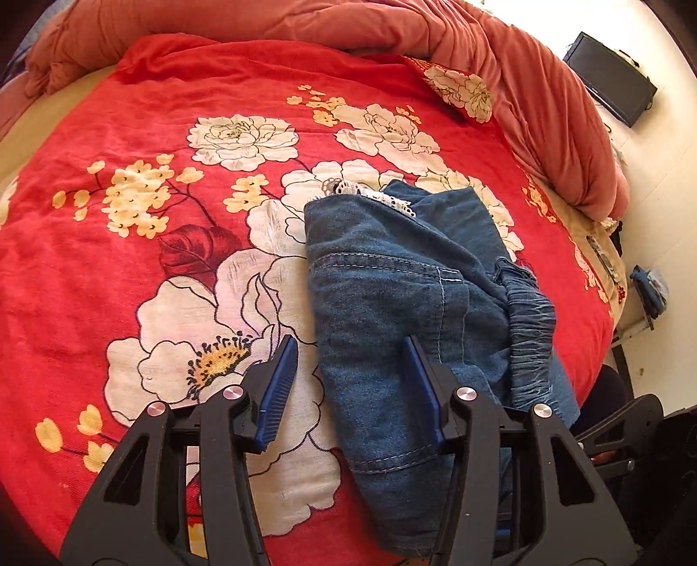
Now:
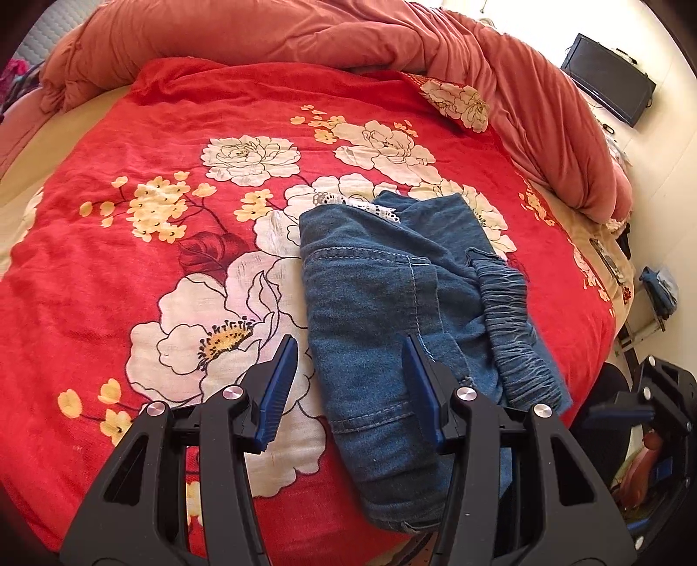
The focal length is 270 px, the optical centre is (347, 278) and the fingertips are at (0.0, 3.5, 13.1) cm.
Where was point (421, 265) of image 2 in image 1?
[452, 282]
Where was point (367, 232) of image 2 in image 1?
[388, 232]
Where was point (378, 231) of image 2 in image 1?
[401, 231]
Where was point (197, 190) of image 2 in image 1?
[181, 175]
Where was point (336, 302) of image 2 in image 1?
[356, 325]
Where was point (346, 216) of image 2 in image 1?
[364, 211]
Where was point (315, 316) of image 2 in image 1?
[330, 339]
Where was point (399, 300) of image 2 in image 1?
[423, 325]
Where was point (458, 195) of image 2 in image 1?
[471, 189]
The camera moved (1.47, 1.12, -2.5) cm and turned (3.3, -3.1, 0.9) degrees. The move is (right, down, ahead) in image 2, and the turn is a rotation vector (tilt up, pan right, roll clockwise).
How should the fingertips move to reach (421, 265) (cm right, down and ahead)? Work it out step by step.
Match in image 1: (452, 282)
Lens distortion: small
Without the rotation = (452, 282) rotated by (-3.3, 3.1, -0.9) degrees = (470, 296)
Shift in x = 470 - 421 = 49 px
Pixels from centre = 470 - 347 = 123 px
Depth = (focal length * move right - pixels from centre * move ahead) / shift = (270 * 1.47 - 123 * (-2.5)) / 49 = (396.9 - (-307.5)) / 49 = 704.4 / 49 = 14.4 cm
Right of the camera = (x - centre x) * depth / focal length = (421 - 347) * 14.4 / 270 = 3.9 cm
Down from the camera = (y - centre y) * depth / focal length = (265 - 278) * 14.4 / 270 = -0.7 cm
Offset = (right, down, depth) - fingertips = (3.9, -0.7, 14.4) - (0.0, 3.5, 13.1) = (3.9, -4.2, 1.3) cm
Between the fingers? no
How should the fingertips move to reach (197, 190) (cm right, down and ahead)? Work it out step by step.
Match in image 1: (181, 175)
Lens distortion: too large to triangulate
Estimated depth ~ 20.7 cm
Right of the camera ~ -13.6 cm
Down from the camera ~ -8.0 cm
Offset = (right, down, depth) - fingertips = (-13.6, -8.0, 20.7) - (0.0, 3.5, 13.1) = (-13.6, -11.5, 7.6) cm
Between the fingers? no
